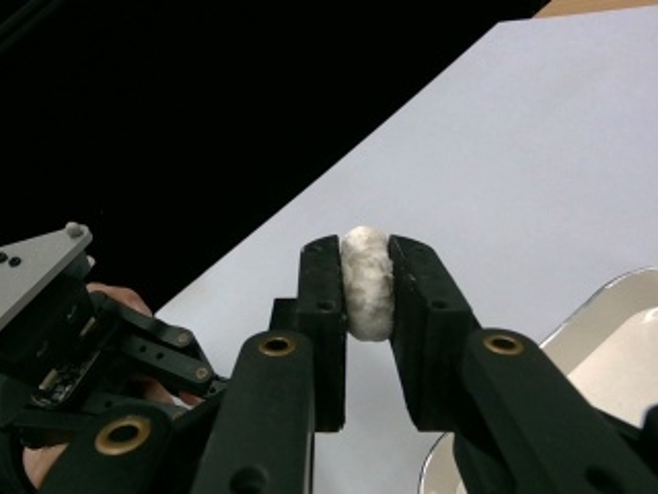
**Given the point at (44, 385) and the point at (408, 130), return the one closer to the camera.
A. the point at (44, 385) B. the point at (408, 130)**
A

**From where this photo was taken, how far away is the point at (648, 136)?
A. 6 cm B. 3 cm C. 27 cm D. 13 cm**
C

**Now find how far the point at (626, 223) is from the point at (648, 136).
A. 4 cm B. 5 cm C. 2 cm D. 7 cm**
D

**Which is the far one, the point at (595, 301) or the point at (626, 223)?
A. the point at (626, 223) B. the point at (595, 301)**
A

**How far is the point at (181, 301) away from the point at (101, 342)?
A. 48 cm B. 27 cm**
B

